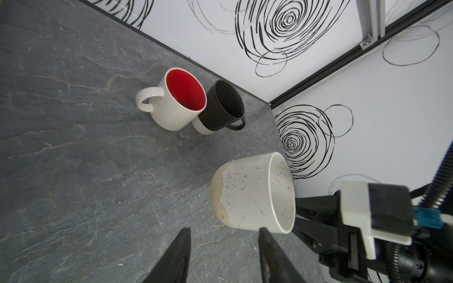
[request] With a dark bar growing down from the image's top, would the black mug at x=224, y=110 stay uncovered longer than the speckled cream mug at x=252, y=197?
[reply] no
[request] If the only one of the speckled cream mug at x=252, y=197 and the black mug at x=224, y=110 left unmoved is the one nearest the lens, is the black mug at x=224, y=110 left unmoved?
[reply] no
